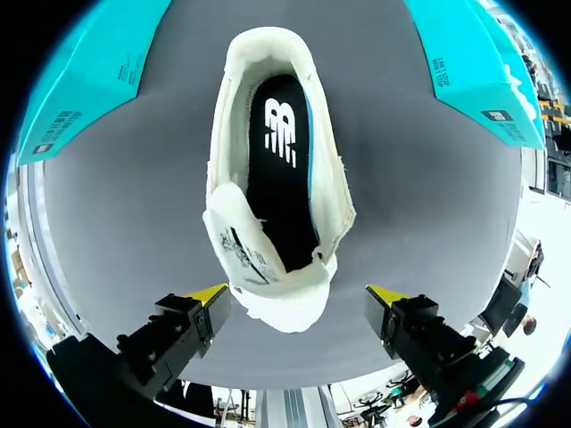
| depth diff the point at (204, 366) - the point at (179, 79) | 146 mm |
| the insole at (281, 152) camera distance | 148 mm |
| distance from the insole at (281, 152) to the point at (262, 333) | 269 mm |
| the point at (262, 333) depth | 260 mm |
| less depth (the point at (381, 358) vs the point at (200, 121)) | the point at (200, 121) |
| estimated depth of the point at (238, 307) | 237 mm |
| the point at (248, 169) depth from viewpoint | 161 mm |
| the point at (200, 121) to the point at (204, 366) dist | 470 mm |
